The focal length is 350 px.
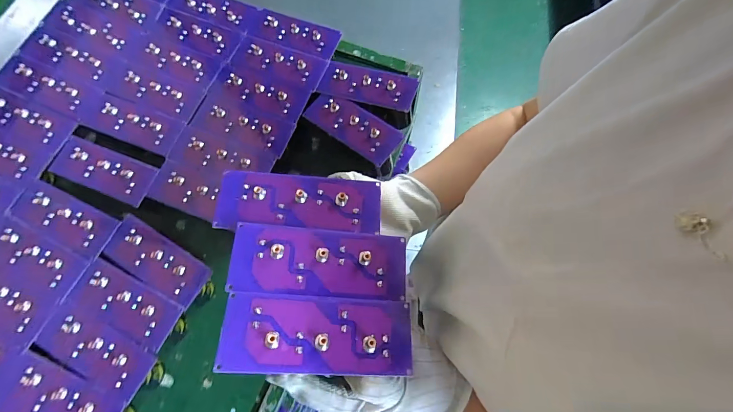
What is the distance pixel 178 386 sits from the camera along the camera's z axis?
1.408 ft

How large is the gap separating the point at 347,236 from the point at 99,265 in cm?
33.8

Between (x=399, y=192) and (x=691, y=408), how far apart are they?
0.886ft

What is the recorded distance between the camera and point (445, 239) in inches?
12.43

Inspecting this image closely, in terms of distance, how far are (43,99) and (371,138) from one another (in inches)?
18.34

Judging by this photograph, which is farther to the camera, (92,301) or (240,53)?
(240,53)

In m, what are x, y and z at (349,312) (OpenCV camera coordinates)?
(-0.013, 0.082, 0.269)

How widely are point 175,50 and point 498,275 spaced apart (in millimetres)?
545

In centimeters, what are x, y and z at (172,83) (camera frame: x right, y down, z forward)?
(-27.7, -17.5, 50.1)

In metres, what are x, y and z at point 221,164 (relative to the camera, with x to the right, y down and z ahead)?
(-0.191, -0.054, 0.463)

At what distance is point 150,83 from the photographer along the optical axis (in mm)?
498

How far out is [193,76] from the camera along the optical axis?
503 mm

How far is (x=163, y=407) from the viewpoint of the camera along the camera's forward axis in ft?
1.38

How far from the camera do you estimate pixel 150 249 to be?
0.43 metres

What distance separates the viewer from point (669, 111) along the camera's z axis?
0.18 metres

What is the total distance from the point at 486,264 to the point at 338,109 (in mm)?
313

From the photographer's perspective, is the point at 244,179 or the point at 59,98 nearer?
the point at 244,179

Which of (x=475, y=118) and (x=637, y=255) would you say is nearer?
(x=637, y=255)

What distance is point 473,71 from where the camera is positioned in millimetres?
1738

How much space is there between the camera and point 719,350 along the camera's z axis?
0.15m

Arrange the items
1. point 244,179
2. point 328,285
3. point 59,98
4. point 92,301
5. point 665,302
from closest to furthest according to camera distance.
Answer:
point 665,302, point 328,285, point 244,179, point 92,301, point 59,98

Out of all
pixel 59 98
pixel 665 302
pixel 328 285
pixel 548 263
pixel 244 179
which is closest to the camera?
pixel 665 302

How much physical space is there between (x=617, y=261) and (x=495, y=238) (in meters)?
0.07
